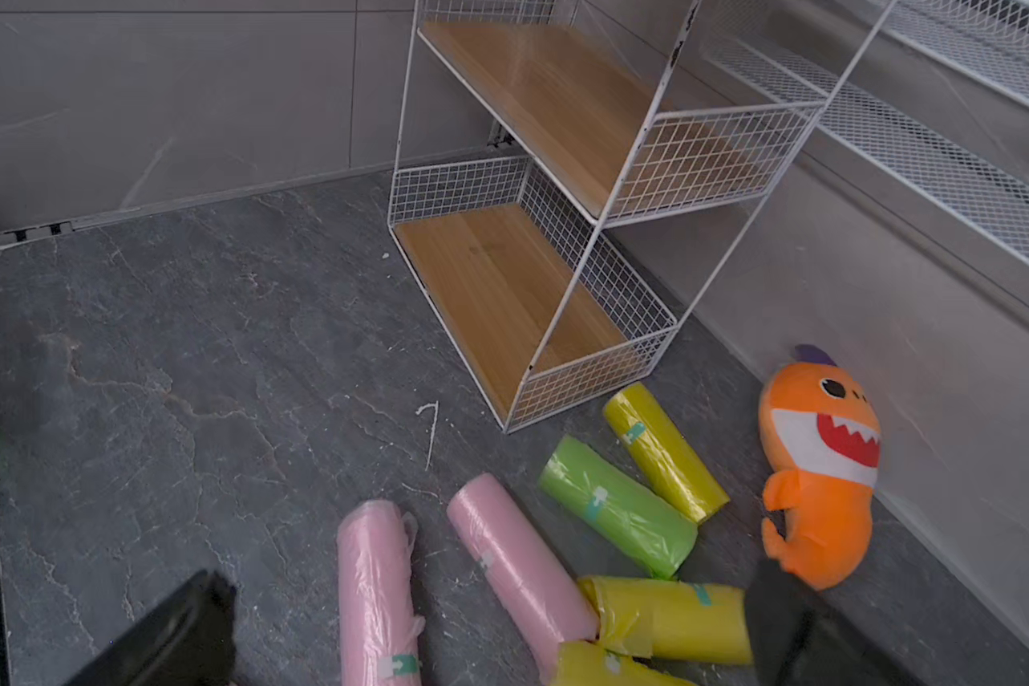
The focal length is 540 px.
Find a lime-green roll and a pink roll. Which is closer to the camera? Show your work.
Lime-green roll: at (582, 480), depth ≈ 45.9 cm
Pink roll: at (534, 587), depth ≈ 39.4 cm
Comparison: 39.4 < 45.9
Answer: pink roll
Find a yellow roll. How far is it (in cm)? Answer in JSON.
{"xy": [678, 476], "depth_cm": 49.1}
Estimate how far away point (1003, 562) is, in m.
0.51
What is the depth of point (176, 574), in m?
0.38
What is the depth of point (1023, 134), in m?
0.44
